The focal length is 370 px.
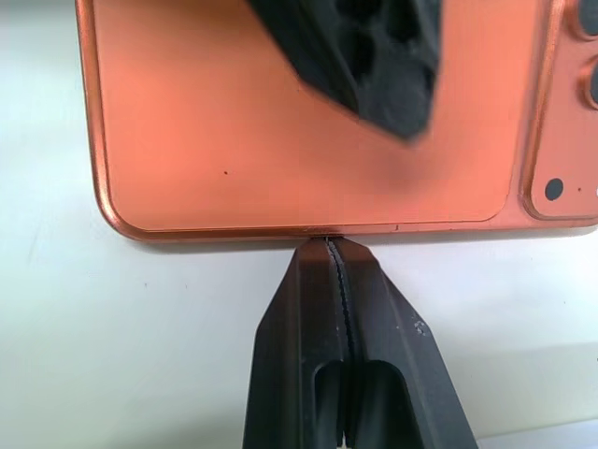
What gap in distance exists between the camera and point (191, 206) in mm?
86

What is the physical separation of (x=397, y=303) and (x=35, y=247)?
0.09 m

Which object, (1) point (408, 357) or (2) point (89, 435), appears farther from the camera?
(2) point (89, 435)

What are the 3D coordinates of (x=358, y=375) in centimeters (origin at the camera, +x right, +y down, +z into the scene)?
(1.0, 2.5, 5.9)

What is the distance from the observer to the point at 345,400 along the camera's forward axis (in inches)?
2.39

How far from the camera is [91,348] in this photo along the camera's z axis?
0.295ft

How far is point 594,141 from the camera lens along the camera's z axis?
0.11 m

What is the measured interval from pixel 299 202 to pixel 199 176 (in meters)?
0.02

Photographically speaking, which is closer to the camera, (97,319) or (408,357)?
(408,357)

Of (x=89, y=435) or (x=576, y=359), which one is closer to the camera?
(x=89, y=435)

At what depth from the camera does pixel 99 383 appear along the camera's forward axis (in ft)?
0.29

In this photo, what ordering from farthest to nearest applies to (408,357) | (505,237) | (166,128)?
(505,237)
(166,128)
(408,357)

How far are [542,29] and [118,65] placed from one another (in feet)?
0.36

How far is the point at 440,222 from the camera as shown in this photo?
99 millimetres

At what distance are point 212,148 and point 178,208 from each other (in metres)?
0.02

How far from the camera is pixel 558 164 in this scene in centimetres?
10.7

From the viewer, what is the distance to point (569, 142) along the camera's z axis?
10.8 cm

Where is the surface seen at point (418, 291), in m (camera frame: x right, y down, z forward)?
(0.037, 0.020, 0.109)

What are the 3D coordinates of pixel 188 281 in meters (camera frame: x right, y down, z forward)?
(-0.027, 0.015, 0.095)

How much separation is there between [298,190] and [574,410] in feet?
0.38

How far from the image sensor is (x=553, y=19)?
0.333 ft

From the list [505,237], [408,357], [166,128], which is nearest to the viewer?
[408,357]
